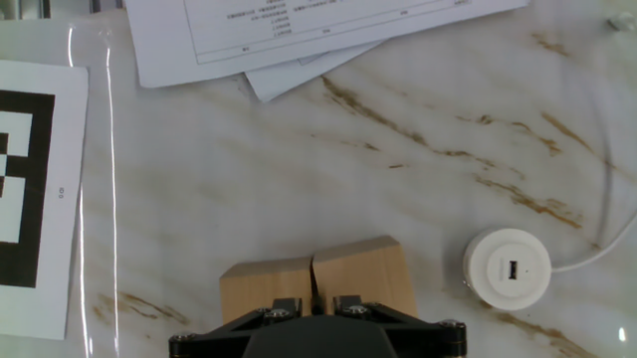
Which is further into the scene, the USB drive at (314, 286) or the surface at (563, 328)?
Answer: surface at (563, 328)
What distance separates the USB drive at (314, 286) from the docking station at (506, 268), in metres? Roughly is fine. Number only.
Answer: 0.14
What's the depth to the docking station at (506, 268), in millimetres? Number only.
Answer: 325
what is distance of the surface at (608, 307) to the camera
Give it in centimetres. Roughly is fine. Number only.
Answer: 35
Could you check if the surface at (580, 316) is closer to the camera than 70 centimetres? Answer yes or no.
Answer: yes
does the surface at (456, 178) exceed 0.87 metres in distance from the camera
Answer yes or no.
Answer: no
